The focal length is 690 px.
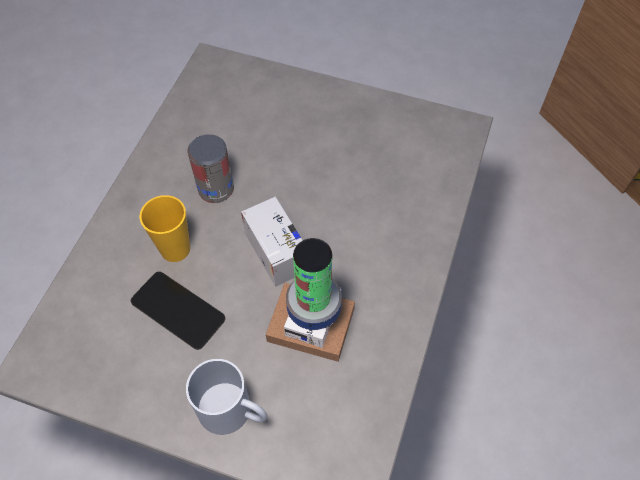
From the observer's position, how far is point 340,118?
1.349m

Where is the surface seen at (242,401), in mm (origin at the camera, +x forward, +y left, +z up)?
(968, 109, -228)

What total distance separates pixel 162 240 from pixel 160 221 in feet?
0.219

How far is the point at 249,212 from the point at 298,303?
20.9 centimetres

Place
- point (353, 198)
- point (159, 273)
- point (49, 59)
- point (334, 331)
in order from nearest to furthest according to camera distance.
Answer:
1. point (334, 331)
2. point (159, 273)
3. point (353, 198)
4. point (49, 59)

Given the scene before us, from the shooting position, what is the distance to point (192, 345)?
109.7 cm

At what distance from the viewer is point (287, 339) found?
1.078 meters

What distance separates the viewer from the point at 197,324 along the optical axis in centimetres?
111.5

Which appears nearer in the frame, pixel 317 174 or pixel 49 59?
pixel 317 174

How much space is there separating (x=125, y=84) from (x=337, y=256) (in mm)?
1341

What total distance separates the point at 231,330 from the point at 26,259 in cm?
102.6

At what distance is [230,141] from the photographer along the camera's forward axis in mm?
1320

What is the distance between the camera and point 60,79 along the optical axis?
7.342 feet

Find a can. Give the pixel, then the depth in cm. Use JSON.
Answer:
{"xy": [313, 274], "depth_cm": 91.6}

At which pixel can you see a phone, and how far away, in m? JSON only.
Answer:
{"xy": [178, 310], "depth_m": 1.128}

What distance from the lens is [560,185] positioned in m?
2.018

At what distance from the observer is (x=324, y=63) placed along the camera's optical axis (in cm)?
227.3

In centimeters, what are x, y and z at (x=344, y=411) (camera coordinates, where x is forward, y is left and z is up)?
(104.9, -3.7, -26.2)

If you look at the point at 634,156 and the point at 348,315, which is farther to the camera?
the point at 634,156
